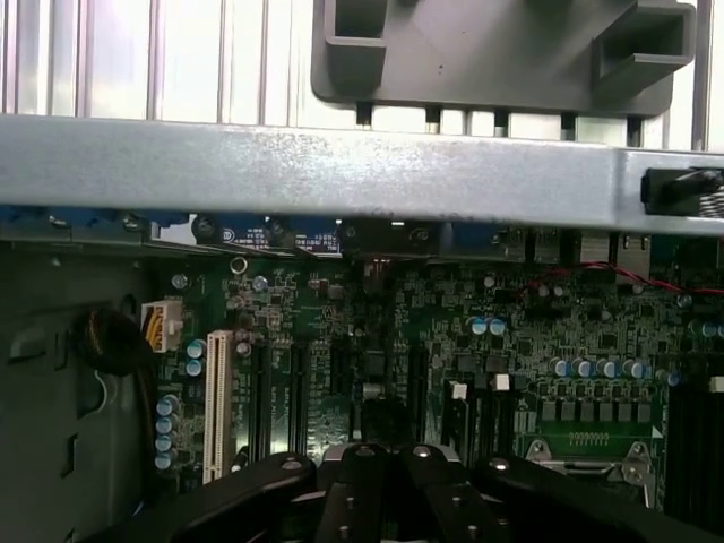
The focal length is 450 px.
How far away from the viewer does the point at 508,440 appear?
0.765 feet

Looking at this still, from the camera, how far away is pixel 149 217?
0.113 m

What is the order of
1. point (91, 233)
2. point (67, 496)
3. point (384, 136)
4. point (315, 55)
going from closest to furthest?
point (384, 136)
point (91, 233)
point (67, 496)
point (315, 55)

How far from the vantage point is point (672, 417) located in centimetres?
23.8

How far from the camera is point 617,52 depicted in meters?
0.240

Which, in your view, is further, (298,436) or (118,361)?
(298,436)

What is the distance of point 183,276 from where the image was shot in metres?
0.230

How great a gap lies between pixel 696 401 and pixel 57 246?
30.5cm

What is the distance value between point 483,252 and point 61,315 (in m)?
0.153

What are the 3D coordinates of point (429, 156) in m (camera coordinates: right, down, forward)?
(0.013, -0.023, 0.085)

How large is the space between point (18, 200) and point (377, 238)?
0.266ft

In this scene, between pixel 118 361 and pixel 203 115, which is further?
pixel 203 115

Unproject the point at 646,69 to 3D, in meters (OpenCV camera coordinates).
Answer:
(0.142, -0.103, 0.219)

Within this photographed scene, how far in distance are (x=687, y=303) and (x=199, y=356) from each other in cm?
26.2

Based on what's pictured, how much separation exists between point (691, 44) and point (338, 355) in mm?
232

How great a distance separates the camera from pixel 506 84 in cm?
25.1

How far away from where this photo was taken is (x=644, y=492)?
0.238 m

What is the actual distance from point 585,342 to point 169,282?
0.731 ft

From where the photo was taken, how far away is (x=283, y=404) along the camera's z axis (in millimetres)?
232

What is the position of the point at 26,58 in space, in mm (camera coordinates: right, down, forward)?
(-185, -121, 244)

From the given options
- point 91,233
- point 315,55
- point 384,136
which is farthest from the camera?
point 315,55

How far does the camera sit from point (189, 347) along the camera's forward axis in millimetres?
225

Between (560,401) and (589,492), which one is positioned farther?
(560,401)
